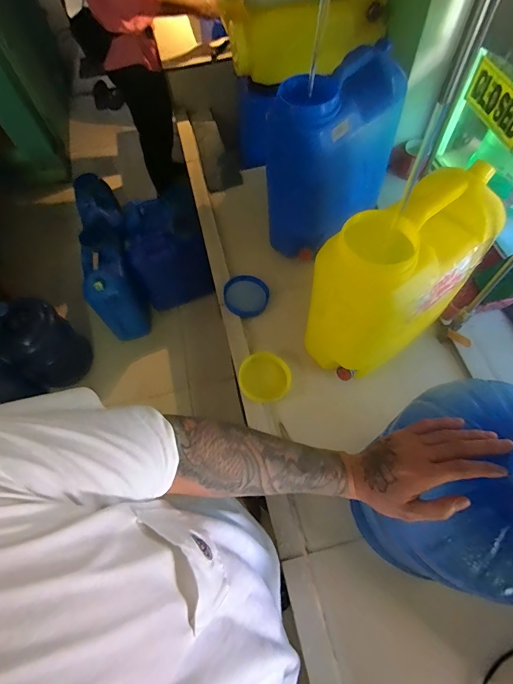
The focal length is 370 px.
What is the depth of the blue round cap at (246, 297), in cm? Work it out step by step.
Endpoints: (223, 295), (270, 295)
Physical size ≈ 12.5 cm
Size in the image = 270 - 223 = 47 px
Depth = focal length · physical size / size in the image = 370 · 12.5 / 47 = 98.4 cm
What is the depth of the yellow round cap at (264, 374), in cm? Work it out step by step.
Endpoints: (237, 377), (291, 377)
Physical size ≈ 12.8 cm
Size in the image = 291 - 237 = 54 px
Depth = focal length · physical size / size in the image = 370 · 12.8 / 54 = 87.7 cm
